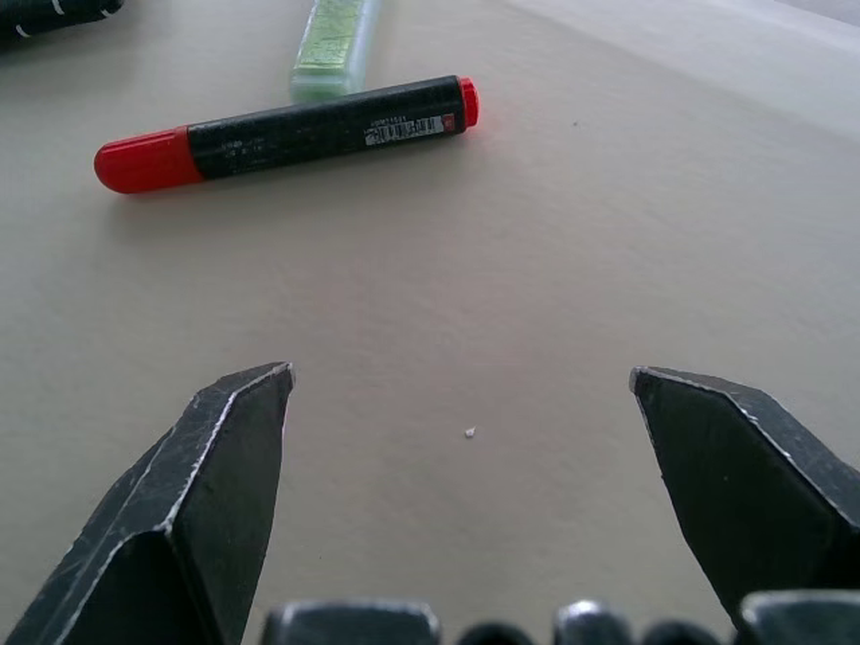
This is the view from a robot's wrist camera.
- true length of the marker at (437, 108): 13.2 cm
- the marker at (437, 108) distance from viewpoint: 18.0 cm
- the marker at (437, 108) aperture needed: 1.8 cm
